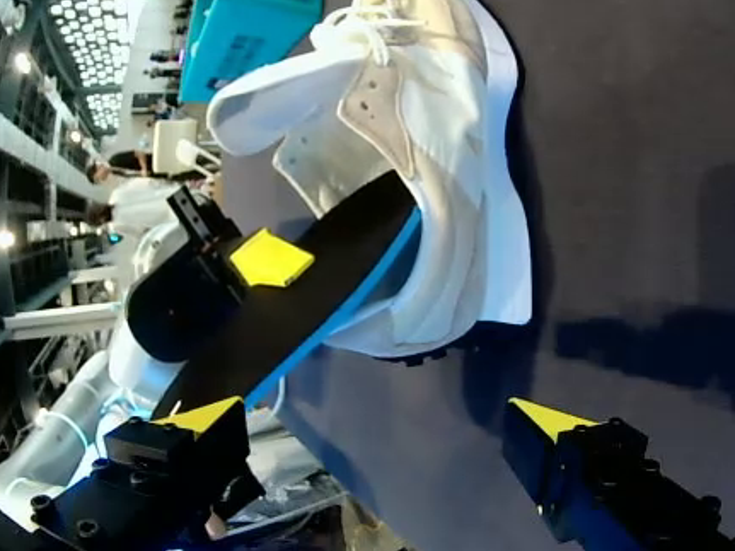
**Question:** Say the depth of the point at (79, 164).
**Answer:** Roughly 5.52 m

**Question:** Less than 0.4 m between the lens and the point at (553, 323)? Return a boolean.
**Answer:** True

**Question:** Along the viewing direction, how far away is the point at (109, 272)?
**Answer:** Roughly 5.97 m

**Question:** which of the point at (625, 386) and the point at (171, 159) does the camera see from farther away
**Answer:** The point at (171, 159)

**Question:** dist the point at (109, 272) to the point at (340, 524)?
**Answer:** Roughly 6.50 m

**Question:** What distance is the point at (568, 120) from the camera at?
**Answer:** Roughly 0.17 m

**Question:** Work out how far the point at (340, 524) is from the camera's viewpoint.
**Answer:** Roughly 2.44 m

